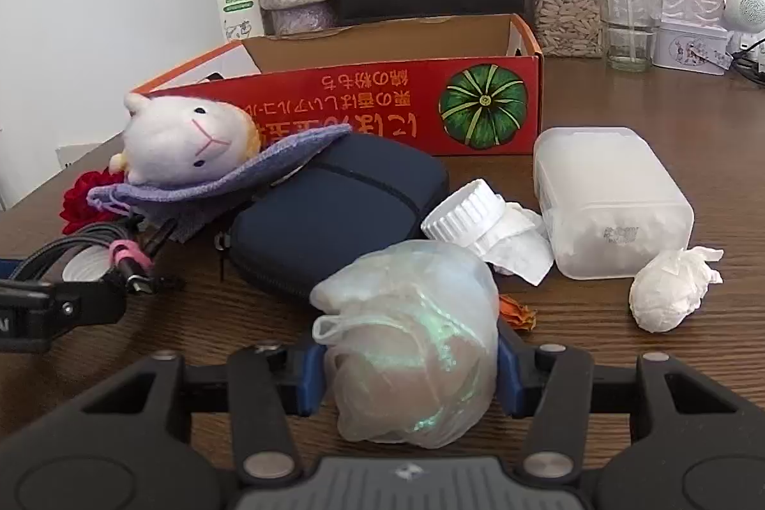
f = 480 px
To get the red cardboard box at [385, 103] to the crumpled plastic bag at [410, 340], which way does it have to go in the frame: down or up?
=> down
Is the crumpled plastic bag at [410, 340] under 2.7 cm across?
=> nope
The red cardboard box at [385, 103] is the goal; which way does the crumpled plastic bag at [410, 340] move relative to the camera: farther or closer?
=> farther
